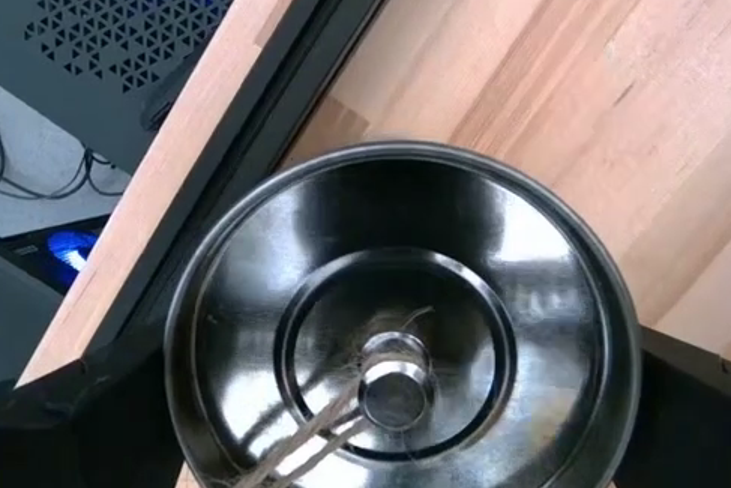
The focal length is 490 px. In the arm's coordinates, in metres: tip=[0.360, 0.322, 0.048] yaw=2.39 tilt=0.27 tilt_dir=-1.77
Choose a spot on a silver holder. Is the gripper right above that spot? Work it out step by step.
Silver holder: pixel (395, 397)
Where the gripper would land: (388, 324)
Offset right in the picture: about 0.003 m
Offset up in the picture: about -0.002 m
Picture right, in the arm's axes = (cos(yaw), sin(yaw)) = (cos(2.39), sin(2.39)) = (-0.731, 0.683)
Picture up, in the arm's axes = (-sin(yaw), cos(yaw)) = (-0.683, -0.731)
Move = offset right * picture right + offset up * picture up = 0.003 * (-0.731, 0.683) + (-0.002) * (-0.683, -0.731) = (-0.001, 0.004) m
Goal = tip + move = (0.360, 0.322) + (-0.001, 0.004) = (0.359, 0.326) m
Distance to move = sqrt((-0.001)^2 + 0.004^2) = 0.004 m
Lined up (within 0.02 m)? 0.004 < 0.02, so yes
